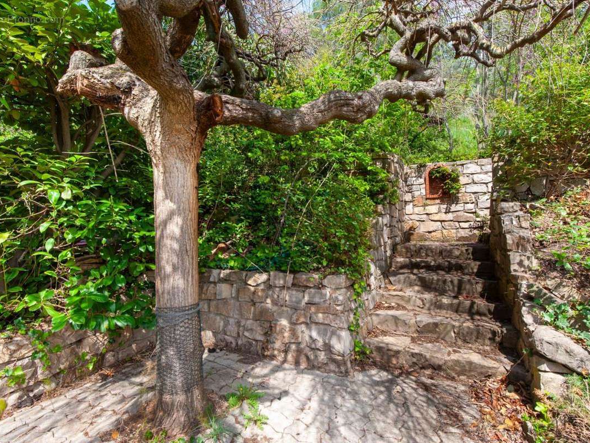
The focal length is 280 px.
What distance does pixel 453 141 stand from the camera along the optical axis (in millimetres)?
8647

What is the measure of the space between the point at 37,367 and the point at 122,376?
0.64 metres

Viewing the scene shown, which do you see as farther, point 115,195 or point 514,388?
point 115,195

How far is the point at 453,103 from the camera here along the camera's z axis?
19.9 ft

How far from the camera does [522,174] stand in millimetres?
3495

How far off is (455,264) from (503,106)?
2226mm

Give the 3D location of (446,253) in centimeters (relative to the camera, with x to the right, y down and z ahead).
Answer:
(211, 45, 388)

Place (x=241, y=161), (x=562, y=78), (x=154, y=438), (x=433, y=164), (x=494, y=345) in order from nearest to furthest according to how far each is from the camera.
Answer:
(x=154, y=438), (x=562, y=78), (x=494, y=345), (x=241, y=161), (x=433, y=164)

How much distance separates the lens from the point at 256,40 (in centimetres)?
425

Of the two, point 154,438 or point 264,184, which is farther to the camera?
point 264,184

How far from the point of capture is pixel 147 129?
76.2 inches

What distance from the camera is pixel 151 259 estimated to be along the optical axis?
2993 mm

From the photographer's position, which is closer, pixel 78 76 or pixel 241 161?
pixel 78 76

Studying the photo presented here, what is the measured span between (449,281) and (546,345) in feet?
4.42

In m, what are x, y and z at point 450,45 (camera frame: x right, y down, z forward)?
(2.19, -2.48, 3.94)

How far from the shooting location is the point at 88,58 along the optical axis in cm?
206

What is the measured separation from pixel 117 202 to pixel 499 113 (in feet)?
16.2

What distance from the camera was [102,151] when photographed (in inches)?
124

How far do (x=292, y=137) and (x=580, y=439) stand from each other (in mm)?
3174

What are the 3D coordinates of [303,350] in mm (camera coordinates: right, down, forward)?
(85, 1269, 2786)

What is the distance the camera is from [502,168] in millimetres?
3825

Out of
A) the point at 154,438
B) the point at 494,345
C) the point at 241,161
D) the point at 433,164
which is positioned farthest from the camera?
the point at 433,164

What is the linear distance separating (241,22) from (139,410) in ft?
12.1
